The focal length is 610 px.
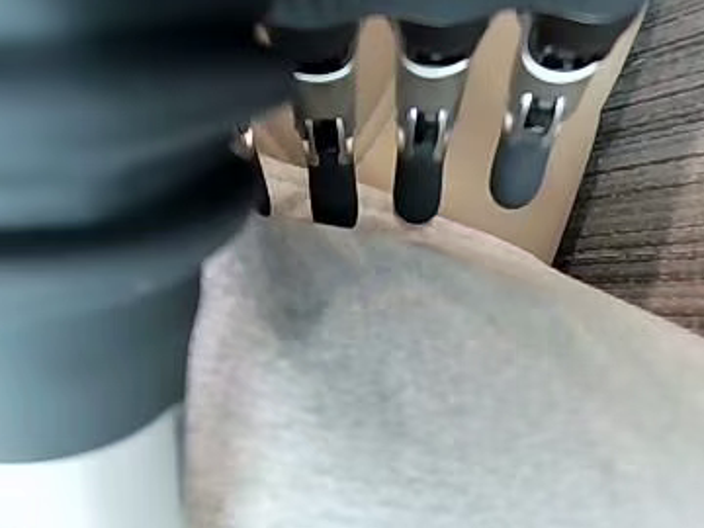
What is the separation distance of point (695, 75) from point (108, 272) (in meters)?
0.45

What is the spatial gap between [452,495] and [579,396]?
0.154ft

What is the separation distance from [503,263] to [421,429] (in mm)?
57

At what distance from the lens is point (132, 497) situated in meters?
0.07

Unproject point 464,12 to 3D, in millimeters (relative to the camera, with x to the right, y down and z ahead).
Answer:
(13, -29, 78)

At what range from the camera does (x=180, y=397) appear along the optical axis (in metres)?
0.07

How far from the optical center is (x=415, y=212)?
163 millimetres

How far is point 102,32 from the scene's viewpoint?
4.8cm

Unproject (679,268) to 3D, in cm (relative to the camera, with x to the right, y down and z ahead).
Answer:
(17.6, 0.4, 35.4)

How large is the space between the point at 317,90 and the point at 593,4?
0.07 meters

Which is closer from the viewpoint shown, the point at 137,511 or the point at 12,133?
the point at 12,133

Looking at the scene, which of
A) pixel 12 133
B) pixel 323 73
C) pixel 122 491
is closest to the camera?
pixel 12 133

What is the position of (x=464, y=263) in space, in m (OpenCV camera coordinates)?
(0.027, 0.000, 0.153)

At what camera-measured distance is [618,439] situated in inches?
5.63

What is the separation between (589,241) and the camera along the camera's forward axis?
0.40 meters

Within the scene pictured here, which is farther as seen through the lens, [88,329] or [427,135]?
[427,135]

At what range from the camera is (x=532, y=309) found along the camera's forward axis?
0.506ft

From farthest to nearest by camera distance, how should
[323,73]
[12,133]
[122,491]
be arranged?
[323,73]
[122,491]
[12,133]

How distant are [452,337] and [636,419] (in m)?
0.05

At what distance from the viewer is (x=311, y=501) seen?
4.20 inches

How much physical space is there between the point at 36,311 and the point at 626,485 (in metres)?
0.13

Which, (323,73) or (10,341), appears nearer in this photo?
(10,341)

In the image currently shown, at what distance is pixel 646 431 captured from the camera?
148 millimetres
